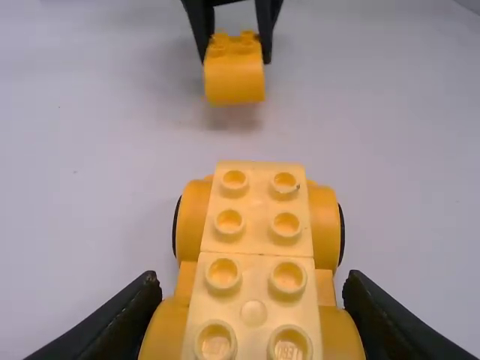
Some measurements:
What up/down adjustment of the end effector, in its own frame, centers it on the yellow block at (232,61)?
up 62 mm

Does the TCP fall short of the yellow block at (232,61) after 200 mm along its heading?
no

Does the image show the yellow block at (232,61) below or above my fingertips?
above

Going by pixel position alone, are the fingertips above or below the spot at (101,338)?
above

